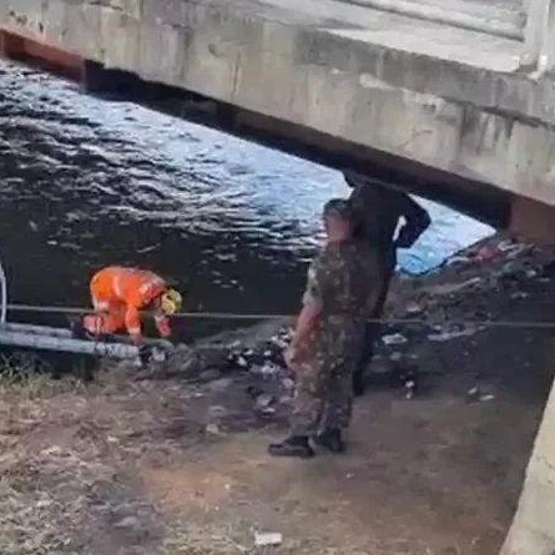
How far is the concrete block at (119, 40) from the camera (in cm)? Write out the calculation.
Endpoints: (119, 10), (117, 68)
True span ≈ 34.8 cm
Span in the image = √((119 − 117)² + (68 − 10)²) = 58 px
Focal length ≈ 1440 px
Distance = focal length × true span ÷ span in the image = 1440 × 34.8 ÷ 58 = 864.0 cm
